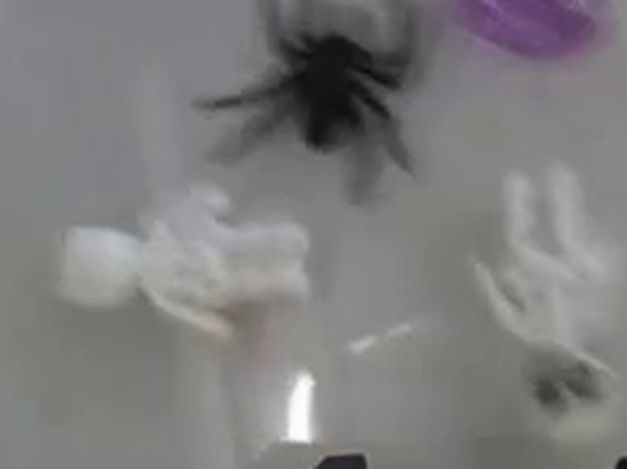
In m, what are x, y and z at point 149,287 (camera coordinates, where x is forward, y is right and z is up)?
(0.148, -0.022, -0.008)

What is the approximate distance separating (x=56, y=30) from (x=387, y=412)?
0.254ft

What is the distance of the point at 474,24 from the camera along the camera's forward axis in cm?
15.1

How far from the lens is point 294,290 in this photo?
0.15 meters

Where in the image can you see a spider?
(326, 81)

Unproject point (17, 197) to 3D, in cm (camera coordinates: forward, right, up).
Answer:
(16.5, -4.4, 0.5)

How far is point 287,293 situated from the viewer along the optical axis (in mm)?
146

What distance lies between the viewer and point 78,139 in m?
0.16

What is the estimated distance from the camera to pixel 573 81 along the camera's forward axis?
14.6cm

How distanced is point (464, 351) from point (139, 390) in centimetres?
4.8

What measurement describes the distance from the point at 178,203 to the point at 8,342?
0.04 metres

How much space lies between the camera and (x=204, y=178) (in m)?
0.16

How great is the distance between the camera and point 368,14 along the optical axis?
0.16 m

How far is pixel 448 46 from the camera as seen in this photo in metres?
0.15
